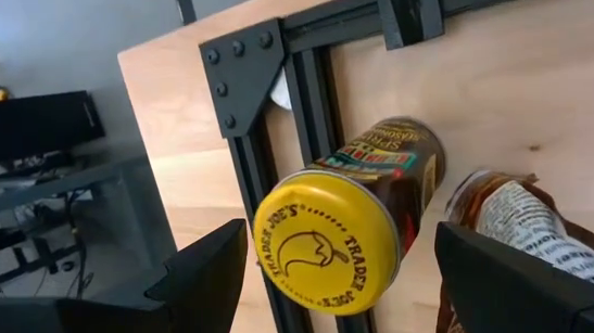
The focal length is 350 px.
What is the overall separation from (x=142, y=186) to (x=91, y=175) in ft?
0.995

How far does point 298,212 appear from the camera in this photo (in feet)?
0.347

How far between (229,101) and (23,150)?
1749 mm

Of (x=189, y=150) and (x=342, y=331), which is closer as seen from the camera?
(x=342, y=331)

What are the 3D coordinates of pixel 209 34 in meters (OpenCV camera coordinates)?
(-0.060, -0.090, 0.241)

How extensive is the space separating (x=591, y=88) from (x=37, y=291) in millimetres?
3064

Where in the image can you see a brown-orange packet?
(521, 233)

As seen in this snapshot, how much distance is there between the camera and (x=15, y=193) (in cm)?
109.3

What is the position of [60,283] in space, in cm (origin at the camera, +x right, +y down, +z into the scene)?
(-155.2, 76.9, 227.9)

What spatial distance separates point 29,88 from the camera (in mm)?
2189

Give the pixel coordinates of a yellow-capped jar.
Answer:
[326, 239]

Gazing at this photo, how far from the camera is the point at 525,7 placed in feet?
0.488

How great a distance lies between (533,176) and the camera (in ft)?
0.544

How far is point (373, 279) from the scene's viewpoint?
101 millimetres

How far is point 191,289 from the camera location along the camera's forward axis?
6.6 centimetres

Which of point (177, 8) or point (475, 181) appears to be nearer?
point (475, 181)

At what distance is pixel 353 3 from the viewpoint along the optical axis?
16.5 centimetres

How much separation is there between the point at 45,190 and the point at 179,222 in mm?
1109

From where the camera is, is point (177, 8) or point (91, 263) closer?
point (177, 8)
